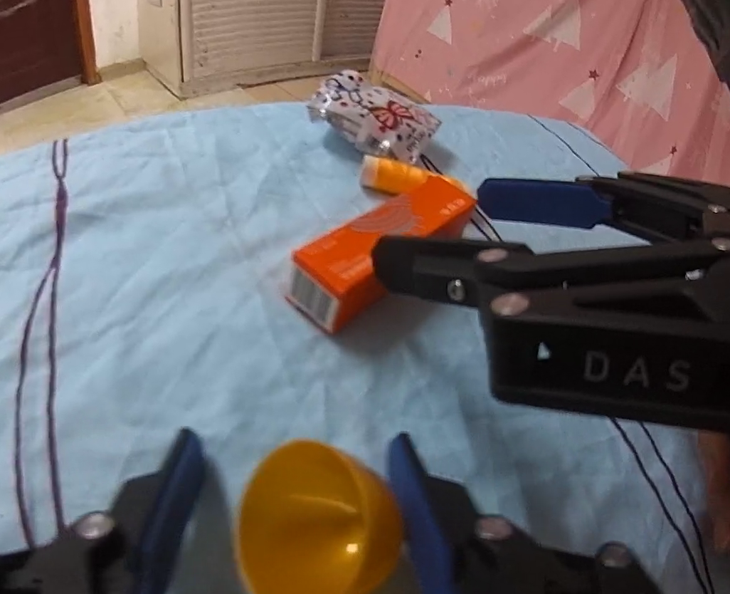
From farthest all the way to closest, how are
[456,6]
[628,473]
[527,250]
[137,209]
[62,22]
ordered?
1. [62,22]
2. [456,6]
3. [137,209]
4. [628,473]
5. [527,250]

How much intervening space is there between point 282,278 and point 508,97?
1503 mm

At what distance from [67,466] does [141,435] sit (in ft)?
0.08

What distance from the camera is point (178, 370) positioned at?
13.0cm

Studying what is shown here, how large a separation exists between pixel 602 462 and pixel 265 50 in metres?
2.29

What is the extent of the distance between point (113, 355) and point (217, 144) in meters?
0.14

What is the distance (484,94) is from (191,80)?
1.32 m

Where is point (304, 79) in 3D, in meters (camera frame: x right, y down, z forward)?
(-0.283, -1.174, 2.140)

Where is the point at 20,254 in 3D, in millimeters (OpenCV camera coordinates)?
(-145, -22, 145)

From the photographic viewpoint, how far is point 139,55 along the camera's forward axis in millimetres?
1994

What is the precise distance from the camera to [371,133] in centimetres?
22.2

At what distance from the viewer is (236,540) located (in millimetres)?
93

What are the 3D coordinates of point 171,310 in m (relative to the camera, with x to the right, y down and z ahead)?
(-0.068, 0.004, 0.145)

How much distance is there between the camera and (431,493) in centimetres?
9.0

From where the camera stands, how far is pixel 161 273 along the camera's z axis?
0.509ft

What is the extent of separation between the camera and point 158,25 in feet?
5.44

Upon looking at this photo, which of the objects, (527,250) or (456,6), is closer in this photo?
(527,250)

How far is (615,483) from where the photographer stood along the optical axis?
0.13m

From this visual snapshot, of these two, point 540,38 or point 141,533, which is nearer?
point 141,533

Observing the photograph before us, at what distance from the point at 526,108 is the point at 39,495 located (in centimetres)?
158.6

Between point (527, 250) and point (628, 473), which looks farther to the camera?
point (628, 473)

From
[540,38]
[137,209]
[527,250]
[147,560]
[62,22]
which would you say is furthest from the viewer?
[62,22]

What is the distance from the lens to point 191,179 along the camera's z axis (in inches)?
7.75
